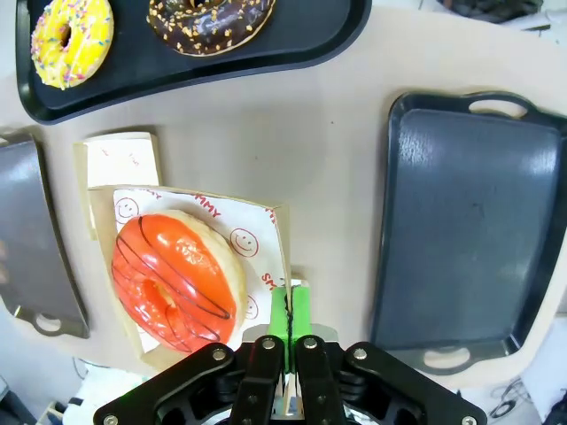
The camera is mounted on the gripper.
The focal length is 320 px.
The red donut at <190, 257> is how far from the camera?
The z-distance from the camera to the red donut at <190, 257> is 15.5 cm.
The spot at pixel <485, 57> is how far from the camera?
The z-distance from the camera to the spot at pixel <485, 57> is 29.5 cm.
The spot at pixel <244, 248> is how far from the camera?
The z-distance from the camera to the spot at pixel <244, 248> is 16.4 cm.
The spot at pixel <49, 14> is how far from the camera?
The z-distance from the camera to the spot at pixel <49, 14> is 26.9 cm.
The spot at pixel <440, 371> is how far from the camera?
The z-distance from the camera to the spot at pixel <440, 371> is 44.0 cm.
